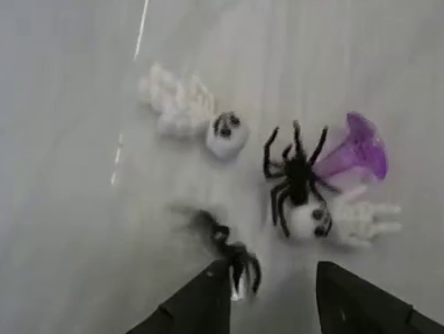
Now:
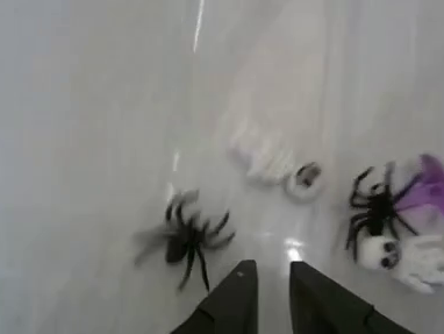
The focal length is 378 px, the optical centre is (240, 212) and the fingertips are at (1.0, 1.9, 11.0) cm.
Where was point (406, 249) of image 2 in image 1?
[335, 210]
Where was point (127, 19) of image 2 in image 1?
out of view
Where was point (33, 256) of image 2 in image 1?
out of view
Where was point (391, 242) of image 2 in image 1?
[318, 209]
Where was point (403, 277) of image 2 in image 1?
[344, 240]
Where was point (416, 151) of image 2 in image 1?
[345, 112]
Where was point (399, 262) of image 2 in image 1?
[332, 226]
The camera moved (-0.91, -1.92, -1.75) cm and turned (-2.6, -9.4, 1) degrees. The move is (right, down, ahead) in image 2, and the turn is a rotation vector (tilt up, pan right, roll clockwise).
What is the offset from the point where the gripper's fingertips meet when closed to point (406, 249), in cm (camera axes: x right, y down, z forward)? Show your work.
In image 1: (335, 210)
Lens distortion: small
Corrected for the turn = (335, 210) rotated by (2.6, 9.4, -1) degrees = (404, 190)
Shift in y = 190 - 249 = -59 px
Pixels from centre = 190 - 212 = -22 px
Depth = (focal length * move down - pixels from centre * move ahead) / shift = (378 * (-1.92) - (-22) * (-1.75)) / (-59) = (-725.76 - 38.5) / (-59) = -764.26 / (-59) = 13.0 cm
Right of the camera = (x - centre x) * depth / focal length = (406 - 240) * 13.0 / 378 = 5.7 cm
Down from the camera = (y - centre y) * depth / focal length = (249 - 212) * 13.0 / 378 = 1.3 cm
Offset = (right, down, depth) - fingertips = (5.7, 1.3, 13.0) - (1.0, 1.9, 11.0) = (4.7, -0.6, 2.0) cm
Is that point where the fingertips would close? no
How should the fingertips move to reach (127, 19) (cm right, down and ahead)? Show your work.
In image 1: out of view, so can't triangulate
Estimated depth: about 14.1 cm
Right of the camera = (x - centre x) * depth / focal length = (127 - 240) * 14.1 / 378 = -4.2 cm
Down from the camera = (y - centre y) * depth / focal length = (19 - 212) * 14.1 / 378 = -7.2 cm
Offset = (right, down, depth) - fingertips = (-4.2, -7.2, 14.1) - (1.0, 1.9, 11.0) = (-5.2, -9.1, 3.1) cm
Is that point where the fingertips would close? no
